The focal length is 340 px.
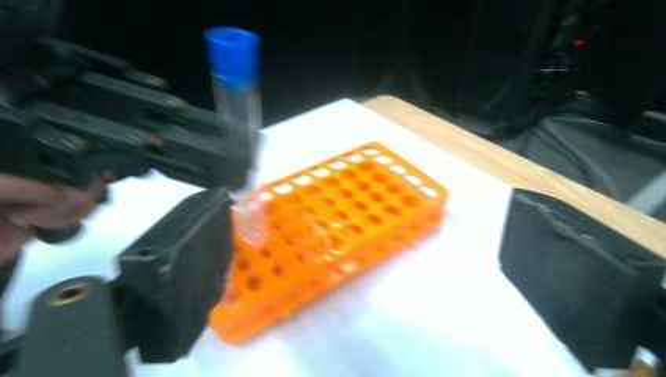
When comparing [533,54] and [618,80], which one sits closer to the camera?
[533,54]

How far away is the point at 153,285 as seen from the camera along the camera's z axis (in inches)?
2.47

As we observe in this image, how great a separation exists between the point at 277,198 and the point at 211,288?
0.837 ft

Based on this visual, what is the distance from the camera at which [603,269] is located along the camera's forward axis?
0.063 m

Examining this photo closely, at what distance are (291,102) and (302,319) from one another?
118.0 centimetres

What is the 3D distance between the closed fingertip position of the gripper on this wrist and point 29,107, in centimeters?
14.4

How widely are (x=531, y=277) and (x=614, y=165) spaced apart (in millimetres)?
1783

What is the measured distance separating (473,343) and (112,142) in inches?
10.85

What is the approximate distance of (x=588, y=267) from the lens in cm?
6.6

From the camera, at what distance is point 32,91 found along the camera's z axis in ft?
0.476

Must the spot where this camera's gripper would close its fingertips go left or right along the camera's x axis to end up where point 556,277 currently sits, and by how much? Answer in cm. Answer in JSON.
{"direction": "right", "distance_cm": 4.0}

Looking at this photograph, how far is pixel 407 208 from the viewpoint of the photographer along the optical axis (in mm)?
316

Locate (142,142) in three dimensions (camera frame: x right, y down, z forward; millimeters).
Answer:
(-79, -19, 142)

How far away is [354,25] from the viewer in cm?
142.6

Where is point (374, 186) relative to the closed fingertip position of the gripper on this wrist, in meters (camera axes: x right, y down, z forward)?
(0.034, -0.008, 0.231)

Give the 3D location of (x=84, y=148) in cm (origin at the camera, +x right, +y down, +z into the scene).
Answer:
(-9.7, -1.5, 13.2)

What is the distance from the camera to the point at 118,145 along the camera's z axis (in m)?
0.138

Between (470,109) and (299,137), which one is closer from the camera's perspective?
(299,137)

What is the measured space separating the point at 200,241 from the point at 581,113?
219.3 cm

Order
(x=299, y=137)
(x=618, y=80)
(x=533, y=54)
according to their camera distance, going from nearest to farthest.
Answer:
1. (x=299, y=137)
2. (x=533, y=54)
3. (x=618, y=80)

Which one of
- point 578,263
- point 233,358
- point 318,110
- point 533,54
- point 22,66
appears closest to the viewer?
point 578,263

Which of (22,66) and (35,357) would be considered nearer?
(35,357)

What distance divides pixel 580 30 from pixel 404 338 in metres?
2.001

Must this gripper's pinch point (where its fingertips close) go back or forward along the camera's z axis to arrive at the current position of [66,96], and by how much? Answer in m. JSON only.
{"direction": "forward", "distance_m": 0.050}

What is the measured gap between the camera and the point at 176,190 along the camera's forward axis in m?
0.427

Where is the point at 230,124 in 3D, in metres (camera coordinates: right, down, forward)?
(-0.044, -0.027, 0.148)

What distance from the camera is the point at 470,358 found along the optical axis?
257 millimetres
